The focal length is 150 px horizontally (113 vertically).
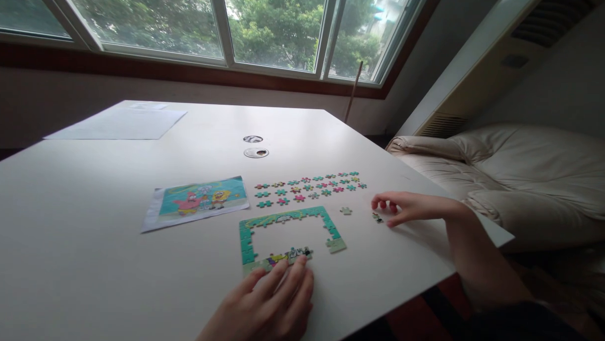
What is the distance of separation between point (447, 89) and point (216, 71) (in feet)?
6.222

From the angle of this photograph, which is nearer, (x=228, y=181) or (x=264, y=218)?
(x=264, y=218)

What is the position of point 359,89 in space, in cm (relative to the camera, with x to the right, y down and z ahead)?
(58.2, -109.1, 149.6)

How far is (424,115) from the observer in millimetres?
1435

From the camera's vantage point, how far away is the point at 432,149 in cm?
129.1

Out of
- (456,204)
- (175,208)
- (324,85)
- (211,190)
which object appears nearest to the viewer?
(456,204)

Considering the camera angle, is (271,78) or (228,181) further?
(271,78)

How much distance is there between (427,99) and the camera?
4.445ft

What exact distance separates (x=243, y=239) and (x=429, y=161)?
1.591 metres

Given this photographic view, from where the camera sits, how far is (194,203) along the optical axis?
0.962 ft

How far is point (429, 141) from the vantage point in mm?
1311

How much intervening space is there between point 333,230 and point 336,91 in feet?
5.494

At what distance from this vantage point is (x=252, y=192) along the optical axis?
1.063 ft

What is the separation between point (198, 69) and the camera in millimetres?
1187

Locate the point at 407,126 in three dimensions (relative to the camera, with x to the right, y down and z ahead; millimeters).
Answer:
(1189, -657, 1624)

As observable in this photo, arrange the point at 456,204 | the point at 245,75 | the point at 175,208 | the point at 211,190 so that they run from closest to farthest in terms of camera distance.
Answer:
the point at 456,204 → the point at 175,208 → the point at 211,190 → the point at 245,75

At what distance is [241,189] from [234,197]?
0.081 feet

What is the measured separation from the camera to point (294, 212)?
11.25 inches

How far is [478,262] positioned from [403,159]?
130.9 cm

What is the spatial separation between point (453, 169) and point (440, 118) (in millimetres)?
702

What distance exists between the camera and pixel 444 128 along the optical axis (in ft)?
4.788

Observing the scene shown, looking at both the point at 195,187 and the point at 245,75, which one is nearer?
the point at 195,187

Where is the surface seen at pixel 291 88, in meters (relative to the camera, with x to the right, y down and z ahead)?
(-0.094, -0.967, 1.364)
